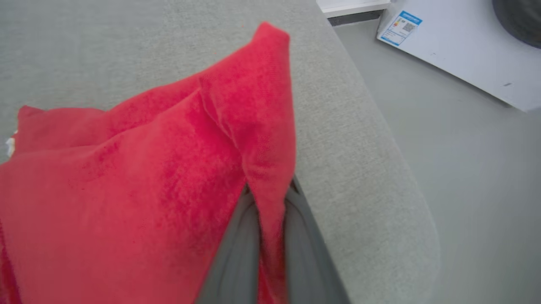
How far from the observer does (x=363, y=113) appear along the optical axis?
200 mm

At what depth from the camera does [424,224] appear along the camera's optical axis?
0.175 metres

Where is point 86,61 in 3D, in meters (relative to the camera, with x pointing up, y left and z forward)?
(0.076, 0.159, 0.173)

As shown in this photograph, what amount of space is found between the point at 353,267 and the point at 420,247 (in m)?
0.064

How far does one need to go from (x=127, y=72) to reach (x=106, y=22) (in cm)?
6.6

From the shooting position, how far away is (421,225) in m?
0.175

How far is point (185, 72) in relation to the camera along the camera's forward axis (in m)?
0.183

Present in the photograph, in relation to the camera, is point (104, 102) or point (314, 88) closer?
point (104, 102)

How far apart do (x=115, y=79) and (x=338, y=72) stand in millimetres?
205

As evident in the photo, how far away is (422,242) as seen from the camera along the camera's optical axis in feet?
0.559

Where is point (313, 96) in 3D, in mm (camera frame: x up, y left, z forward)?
(51, -42, 200)

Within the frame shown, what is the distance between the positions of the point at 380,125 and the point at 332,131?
0.049 meters

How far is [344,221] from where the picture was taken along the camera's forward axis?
0.168m

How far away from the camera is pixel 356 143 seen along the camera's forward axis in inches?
7.50

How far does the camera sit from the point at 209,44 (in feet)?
0.646
